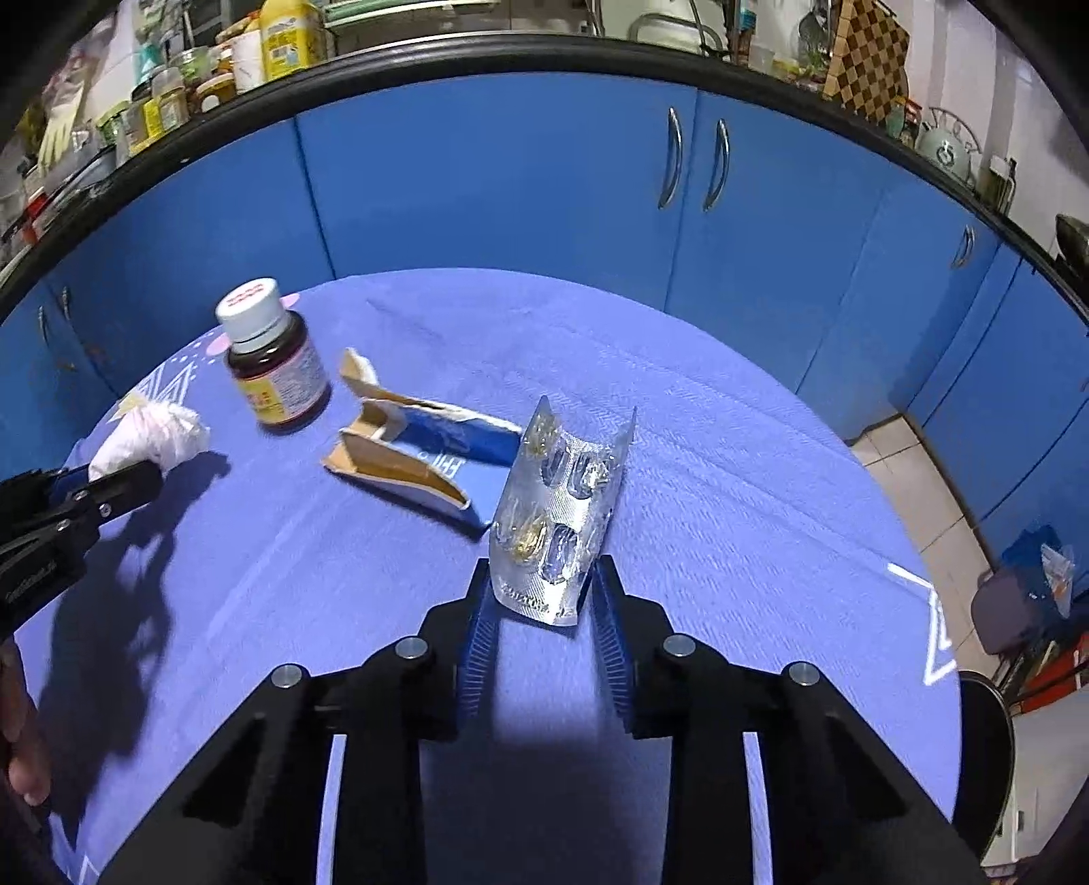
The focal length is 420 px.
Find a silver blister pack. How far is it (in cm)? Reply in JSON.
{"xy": [561, 489], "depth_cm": 13.8}
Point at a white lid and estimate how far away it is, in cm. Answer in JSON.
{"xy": [251, 314], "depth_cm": 13.4}
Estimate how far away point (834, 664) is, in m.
0.115
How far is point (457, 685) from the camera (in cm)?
6.8
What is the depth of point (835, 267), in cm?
47.7
